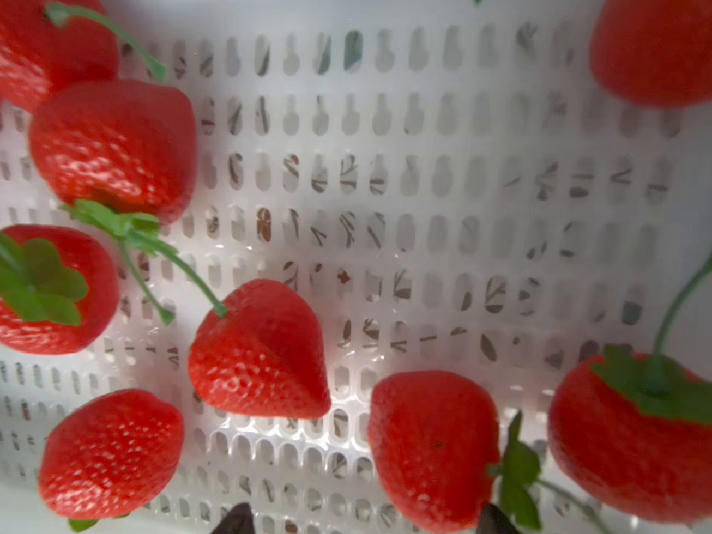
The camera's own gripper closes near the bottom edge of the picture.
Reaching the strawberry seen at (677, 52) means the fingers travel 6.1 cm right, 9.9 cm up and 2.5 cm forward.
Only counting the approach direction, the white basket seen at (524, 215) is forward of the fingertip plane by 4.3 cm.
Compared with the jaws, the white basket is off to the right.
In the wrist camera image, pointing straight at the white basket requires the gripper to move up.
